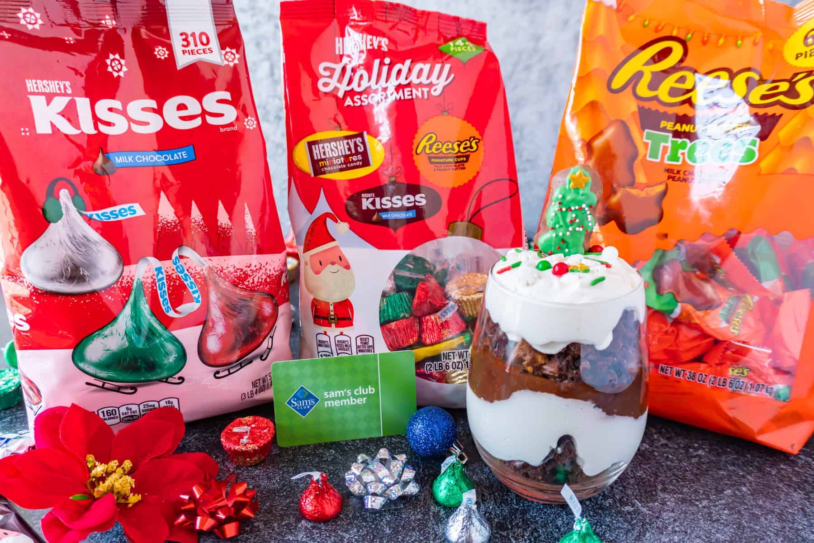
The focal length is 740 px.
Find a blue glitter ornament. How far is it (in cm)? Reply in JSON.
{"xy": [431, 431], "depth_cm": 43.0}
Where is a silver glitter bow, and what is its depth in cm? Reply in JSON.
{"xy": [381, 478], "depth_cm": 41.1}
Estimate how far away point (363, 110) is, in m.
0.468
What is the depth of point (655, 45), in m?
0.445
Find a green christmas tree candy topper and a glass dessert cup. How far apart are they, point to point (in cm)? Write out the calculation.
Green christmas tree candy topper: at (569, 216), depth ≈ 39.5 cm
Glass dessert cup: at (557, 389), depth ≈ 36.2 cm
Offset across the image ≈ 8.8 cm
Depth offset = 39.5 - 36.2 = 3.3 cm
Total distance = √(offset across the image² + depth offset²) = √(8.8² + 3.3²) = 9.4 cm
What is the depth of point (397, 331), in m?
0.491
